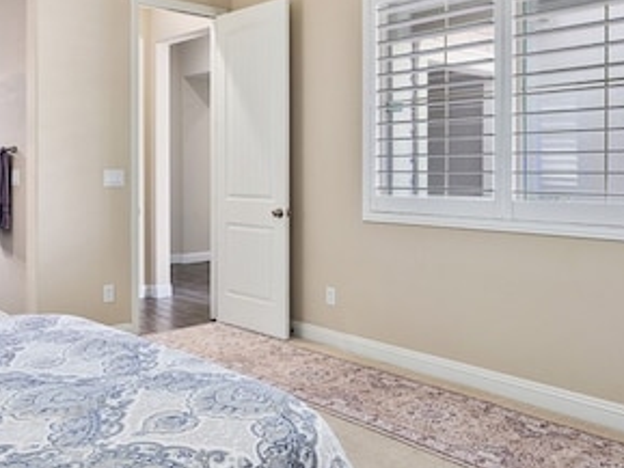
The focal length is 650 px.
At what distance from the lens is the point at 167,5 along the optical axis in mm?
4493

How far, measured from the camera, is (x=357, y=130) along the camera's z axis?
4.23m

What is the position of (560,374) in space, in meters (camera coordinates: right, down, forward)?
(1.16, 0.66, 3.51)

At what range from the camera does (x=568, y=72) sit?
3325mm

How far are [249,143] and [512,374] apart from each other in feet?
7.31

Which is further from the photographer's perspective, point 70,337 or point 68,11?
point 68,11

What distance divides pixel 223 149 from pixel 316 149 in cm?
81

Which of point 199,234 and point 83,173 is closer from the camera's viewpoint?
point 83,173

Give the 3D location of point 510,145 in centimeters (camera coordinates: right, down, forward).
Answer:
(99, -47, 356)

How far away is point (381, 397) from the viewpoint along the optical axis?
3545 mm

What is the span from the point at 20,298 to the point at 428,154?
279 cm

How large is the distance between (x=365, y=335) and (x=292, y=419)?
9.23ft

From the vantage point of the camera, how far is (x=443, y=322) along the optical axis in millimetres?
3921

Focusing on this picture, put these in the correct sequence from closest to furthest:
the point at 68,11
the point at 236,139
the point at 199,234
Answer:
the point at 68,11, the point at 236,139, the point at 199,234

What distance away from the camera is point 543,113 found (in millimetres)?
3433

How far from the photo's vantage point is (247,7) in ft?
15.5

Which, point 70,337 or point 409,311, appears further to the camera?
point 409,311

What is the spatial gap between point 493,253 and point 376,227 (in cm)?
75

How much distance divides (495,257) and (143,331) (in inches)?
96.4

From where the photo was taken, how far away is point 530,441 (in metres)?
3.13

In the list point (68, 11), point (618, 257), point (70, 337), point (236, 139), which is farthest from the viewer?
point (236, 139)

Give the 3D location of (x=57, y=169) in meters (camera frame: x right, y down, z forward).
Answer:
(-1.65, -0.42, 3.97)

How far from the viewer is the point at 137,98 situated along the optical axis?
4.38 metres
